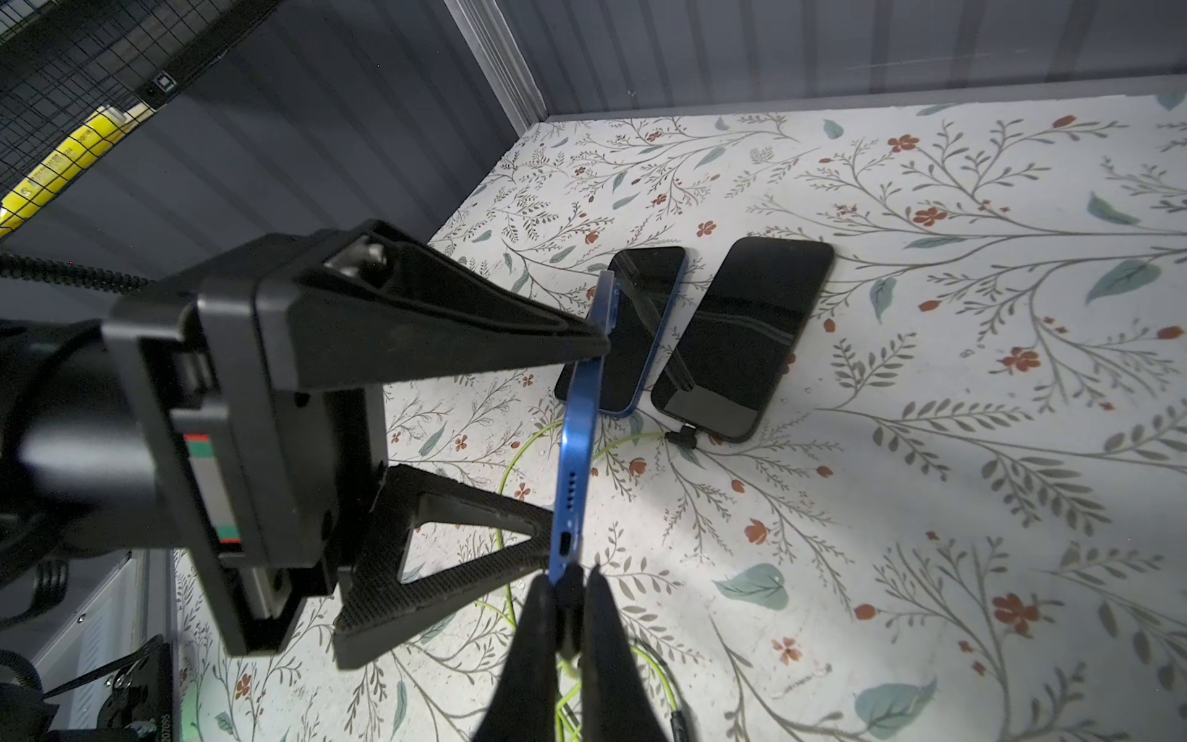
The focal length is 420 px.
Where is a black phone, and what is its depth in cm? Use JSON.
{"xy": [719, 379], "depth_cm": 26.9}
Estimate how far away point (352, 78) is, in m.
0.534
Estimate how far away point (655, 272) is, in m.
0.343
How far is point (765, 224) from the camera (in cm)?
32.8
